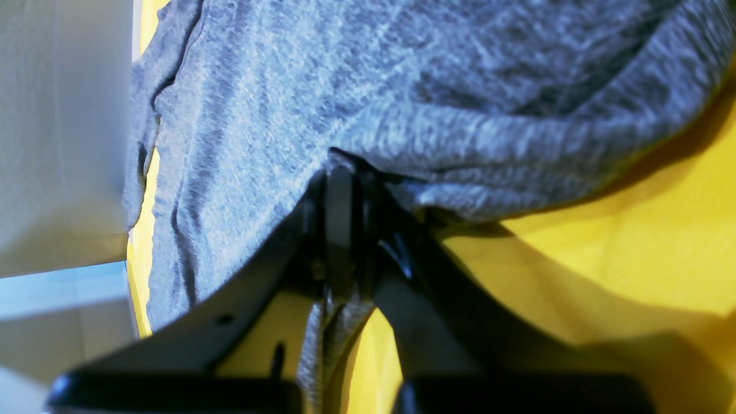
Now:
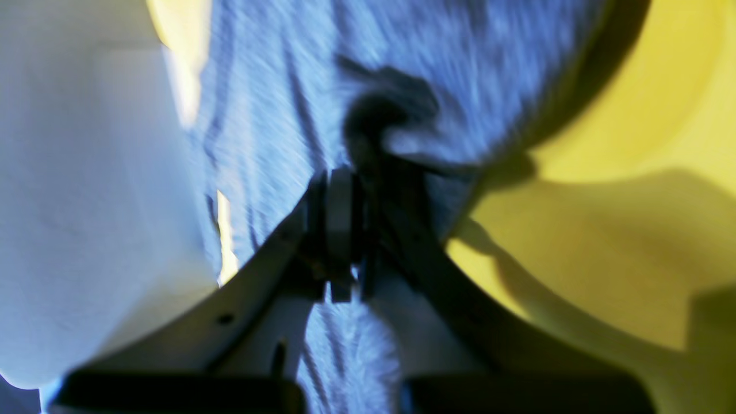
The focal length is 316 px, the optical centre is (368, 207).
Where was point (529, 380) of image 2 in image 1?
on the gripper
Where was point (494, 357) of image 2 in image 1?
on the gripper
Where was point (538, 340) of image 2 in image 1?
on the gripper
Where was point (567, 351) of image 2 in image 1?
on the gripper
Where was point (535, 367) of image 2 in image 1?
on the gripper
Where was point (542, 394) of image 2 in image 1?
on the gripper
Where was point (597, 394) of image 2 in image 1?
on the gripper
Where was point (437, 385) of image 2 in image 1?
on the gripper
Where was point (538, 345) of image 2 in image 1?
on the gripper
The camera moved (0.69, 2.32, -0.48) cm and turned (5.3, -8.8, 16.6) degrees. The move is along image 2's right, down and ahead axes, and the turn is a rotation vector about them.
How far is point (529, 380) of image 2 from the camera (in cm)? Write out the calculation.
Same point in image 1: it moves with the camera, so can't triangulate
Estimated depth: about 4.0 cm
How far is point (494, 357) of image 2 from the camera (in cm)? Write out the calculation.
Same point in image 1: it moves with the camera, so can't triangulate
Estimated depth: about 5.1 cm
